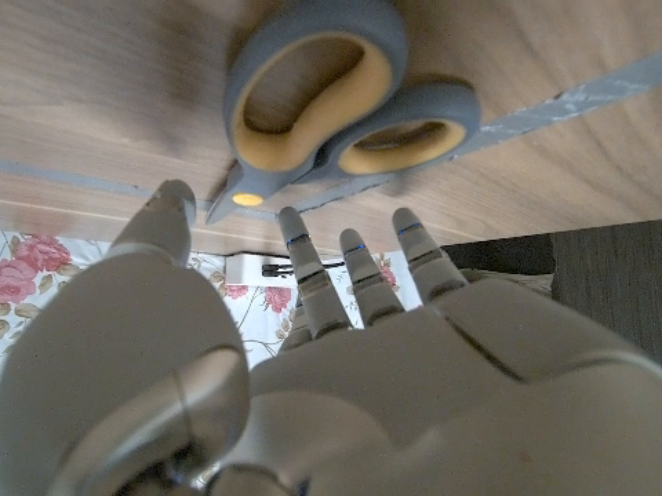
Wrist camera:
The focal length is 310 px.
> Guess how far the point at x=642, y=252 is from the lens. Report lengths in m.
1.191 m.
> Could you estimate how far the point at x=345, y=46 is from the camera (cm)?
8.3 cm.
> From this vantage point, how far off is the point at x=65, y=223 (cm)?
28.0 cm.
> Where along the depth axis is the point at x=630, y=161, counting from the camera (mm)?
160 mm.
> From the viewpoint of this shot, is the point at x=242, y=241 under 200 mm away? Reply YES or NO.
NO.
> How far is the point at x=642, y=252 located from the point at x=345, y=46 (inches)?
59.4 in.
